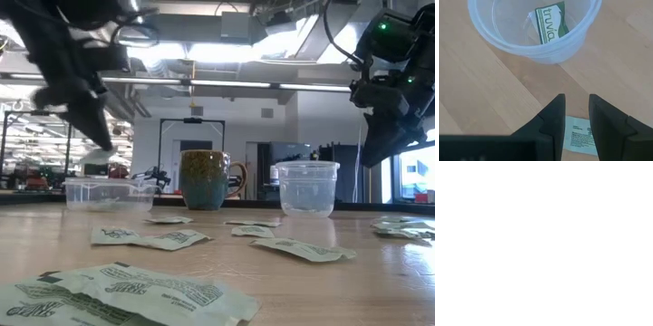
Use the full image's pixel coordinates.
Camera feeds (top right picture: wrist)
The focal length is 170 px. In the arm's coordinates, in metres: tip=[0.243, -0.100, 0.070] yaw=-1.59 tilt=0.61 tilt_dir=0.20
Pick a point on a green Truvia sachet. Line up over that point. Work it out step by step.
Green Truvia sachet: at (550, 25)
Where the gripper would land: (579, 108)
Offset right in the image ≈ -0.033 m
Offset up in the image ≈ 0.101 m
Image right, in the arm's axes = (cos(yaw), sin(yaw)) = (cos(-1.59), sin(-1.59)) = (-0.019, -1.000)
Image up, in the arm's axes = (-sin(yaw), cos(yaw)) = (1.000, -0.019)
Move = offset right * image right + offset up * image up = -0.033 * (-0.019, -1.000) + 0.101 * (1.000, -0.019) = (0.102, 0.031) m
New position = tip + move = (0.243, -0.100) + (0.102, 0.031) = (0.345, -0.069) m
Length of the move = sqrt(0.102^2 + 0.031^2) = 0.107 m
Lined up already (within 0.02 m)? 0.107 >= 0.02, so no
